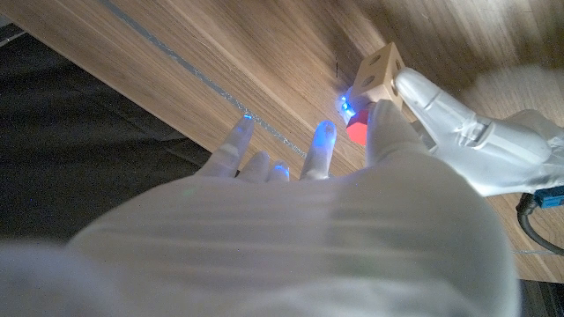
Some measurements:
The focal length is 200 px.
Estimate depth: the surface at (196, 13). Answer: ~28.5 cm
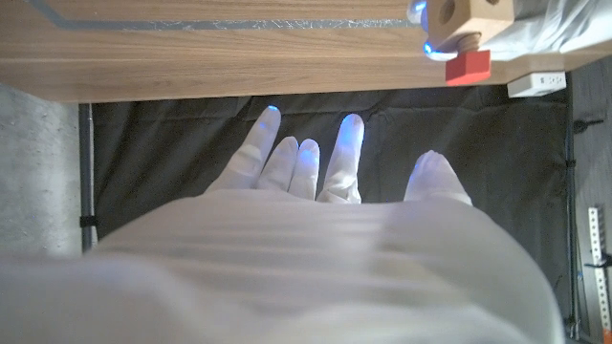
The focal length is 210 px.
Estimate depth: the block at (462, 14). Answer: ~11.8 cm
